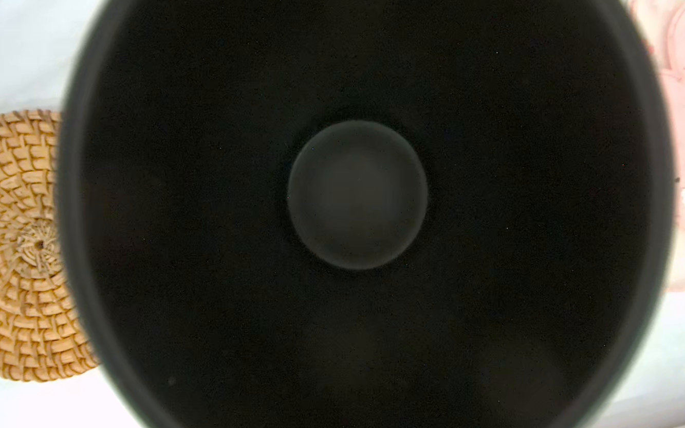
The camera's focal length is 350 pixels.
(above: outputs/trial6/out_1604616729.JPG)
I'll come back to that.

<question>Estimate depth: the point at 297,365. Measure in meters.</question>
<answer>about 0.080 m</answer>
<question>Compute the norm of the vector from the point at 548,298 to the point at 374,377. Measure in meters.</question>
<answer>about 0.042 m</answer>
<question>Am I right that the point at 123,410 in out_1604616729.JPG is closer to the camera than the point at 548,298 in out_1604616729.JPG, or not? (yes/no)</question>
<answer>no</answer>
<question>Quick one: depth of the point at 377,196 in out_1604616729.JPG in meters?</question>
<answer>about 0.140 m</answer>
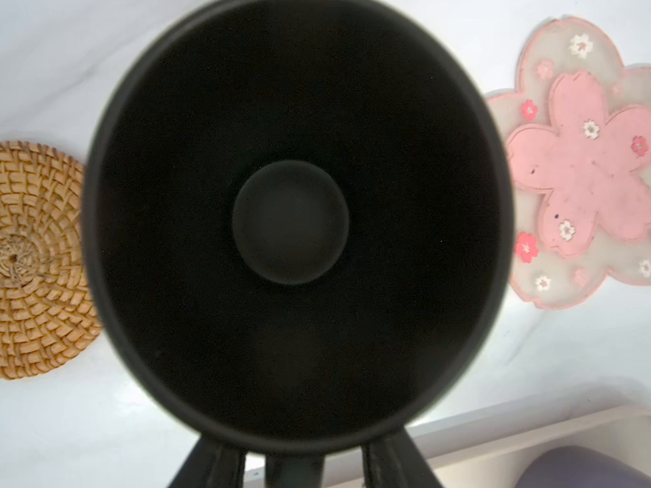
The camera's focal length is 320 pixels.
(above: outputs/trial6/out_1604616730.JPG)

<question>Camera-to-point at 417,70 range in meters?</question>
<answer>about 0.072 m</answer>
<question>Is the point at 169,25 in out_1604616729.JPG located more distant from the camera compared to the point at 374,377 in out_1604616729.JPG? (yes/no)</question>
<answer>no</answer>
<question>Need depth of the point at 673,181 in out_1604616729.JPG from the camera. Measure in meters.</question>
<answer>about 0.047 m</answer>
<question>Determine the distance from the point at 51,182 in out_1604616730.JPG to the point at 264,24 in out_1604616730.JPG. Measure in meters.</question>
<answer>about 0.145 m</answer>
